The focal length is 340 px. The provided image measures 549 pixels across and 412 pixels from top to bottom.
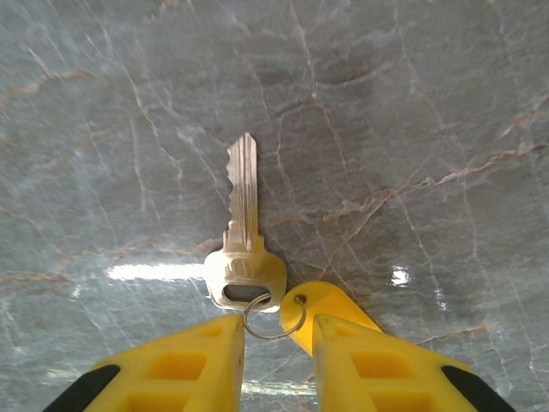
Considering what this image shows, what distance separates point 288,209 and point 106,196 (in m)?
0.054

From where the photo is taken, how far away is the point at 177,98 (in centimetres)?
8.8

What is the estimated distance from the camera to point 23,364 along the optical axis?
12.1 cm

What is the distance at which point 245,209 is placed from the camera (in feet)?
0.313

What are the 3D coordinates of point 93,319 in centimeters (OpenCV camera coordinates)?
(-6.2, 3.9, 11.2)

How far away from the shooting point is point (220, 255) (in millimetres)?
100

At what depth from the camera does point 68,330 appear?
0.377 ft

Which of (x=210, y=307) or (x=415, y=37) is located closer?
(x=415, y=37)

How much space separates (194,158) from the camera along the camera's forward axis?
3.64 inches

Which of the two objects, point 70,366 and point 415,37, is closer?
point 415,37

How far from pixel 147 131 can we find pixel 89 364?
8.7cm

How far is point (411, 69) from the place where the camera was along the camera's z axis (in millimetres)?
81

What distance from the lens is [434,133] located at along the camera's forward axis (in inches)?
3.33

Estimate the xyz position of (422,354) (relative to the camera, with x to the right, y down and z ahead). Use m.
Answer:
(0.029, 0.031, 0.068)

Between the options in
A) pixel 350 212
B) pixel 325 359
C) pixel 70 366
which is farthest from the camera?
pixel 70 366

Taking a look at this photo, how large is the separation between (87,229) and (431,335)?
110 millimetres

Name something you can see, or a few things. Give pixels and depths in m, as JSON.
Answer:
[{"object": "thin silver metal key", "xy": [244, 215], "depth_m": 0.096}]

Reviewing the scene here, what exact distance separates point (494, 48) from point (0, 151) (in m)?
0.135
